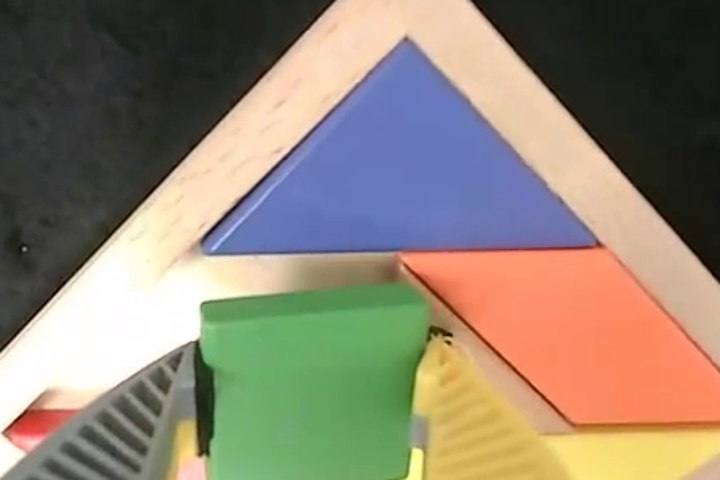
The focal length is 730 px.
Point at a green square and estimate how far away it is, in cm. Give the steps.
Position in the image: (313, 367)
Opposite edges: (215, 400), (411, 385)
Size in pixels = sqrt((411 - 215)^2 + (400 - 385)^2) = 197 px
Physical size ≈ 3.2 cm
Distance from the camera = focal length * physical size / size in pixels = 730 * 3.2 / 197 = 11.9 cm
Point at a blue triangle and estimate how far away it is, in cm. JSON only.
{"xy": [403, 170], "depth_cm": 11.8}
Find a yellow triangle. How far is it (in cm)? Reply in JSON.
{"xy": [622, 466], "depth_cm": 14.3}
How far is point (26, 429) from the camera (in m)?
0.140
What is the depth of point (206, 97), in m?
0.115
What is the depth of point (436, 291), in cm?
12.8
